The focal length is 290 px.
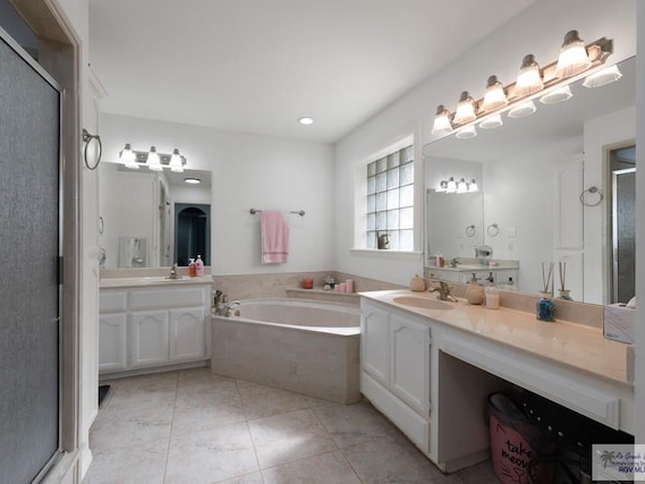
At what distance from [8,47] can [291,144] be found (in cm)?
290

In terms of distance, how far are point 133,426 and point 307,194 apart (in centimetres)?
285

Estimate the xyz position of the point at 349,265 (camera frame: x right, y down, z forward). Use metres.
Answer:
(0.32, 0.28, 3.51)

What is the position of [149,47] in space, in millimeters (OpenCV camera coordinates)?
(-1154, -1295, 1898)

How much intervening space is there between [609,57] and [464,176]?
2.87ft

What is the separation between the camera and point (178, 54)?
1989mm

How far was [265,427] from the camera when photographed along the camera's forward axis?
75.9 inches

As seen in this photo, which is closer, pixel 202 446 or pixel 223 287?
pixel 202 446

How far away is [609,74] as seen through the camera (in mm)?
1331

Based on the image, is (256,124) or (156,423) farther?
(256,124)

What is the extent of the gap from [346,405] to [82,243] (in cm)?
200

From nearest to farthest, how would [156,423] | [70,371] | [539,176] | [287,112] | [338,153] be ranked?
[70,371], [539,176], [156,423], [287,112], [338,153]

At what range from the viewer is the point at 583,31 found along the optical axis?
1.41m

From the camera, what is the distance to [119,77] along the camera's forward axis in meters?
2.26

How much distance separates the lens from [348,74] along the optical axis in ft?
7.35

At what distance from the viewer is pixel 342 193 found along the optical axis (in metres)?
3.69

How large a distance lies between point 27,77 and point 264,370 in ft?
7.73

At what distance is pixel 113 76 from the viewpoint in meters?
2.24

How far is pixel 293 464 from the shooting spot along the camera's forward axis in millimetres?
1610

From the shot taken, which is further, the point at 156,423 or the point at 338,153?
the point at 338,153

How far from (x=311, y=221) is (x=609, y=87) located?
2888 millimetres

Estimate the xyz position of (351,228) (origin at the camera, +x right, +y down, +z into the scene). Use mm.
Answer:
(344, -163, 3475)

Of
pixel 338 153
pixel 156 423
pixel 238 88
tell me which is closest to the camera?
pixel 156 423
